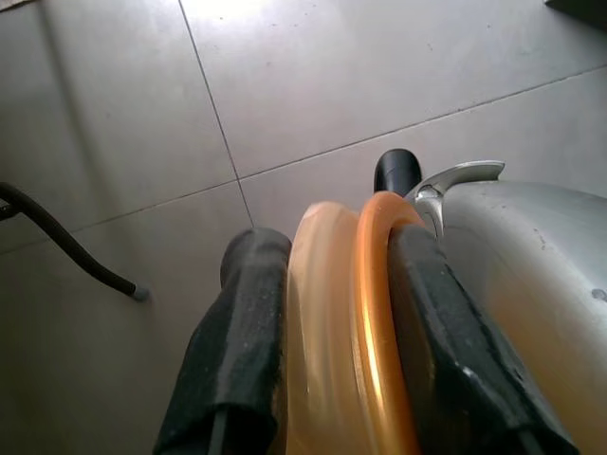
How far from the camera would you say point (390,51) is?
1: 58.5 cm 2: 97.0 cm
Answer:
1
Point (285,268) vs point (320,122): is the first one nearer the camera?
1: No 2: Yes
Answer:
2
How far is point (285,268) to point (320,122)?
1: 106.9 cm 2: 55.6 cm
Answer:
2
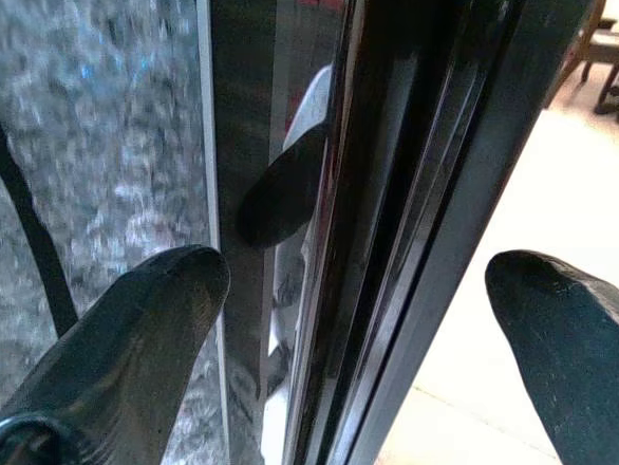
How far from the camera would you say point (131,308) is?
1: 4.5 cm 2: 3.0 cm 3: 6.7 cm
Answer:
3
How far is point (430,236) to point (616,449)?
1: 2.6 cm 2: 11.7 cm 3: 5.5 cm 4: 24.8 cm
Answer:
3
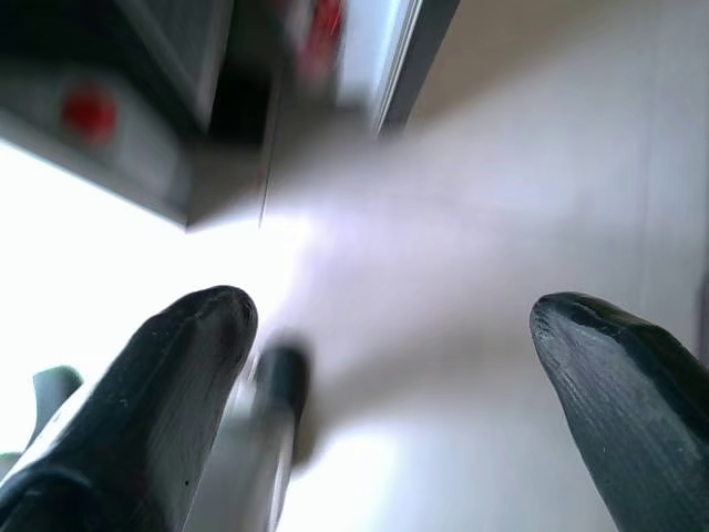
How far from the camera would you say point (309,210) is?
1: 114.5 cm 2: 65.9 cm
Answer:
2
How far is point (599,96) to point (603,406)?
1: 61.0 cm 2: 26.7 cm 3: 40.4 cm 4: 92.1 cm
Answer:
4
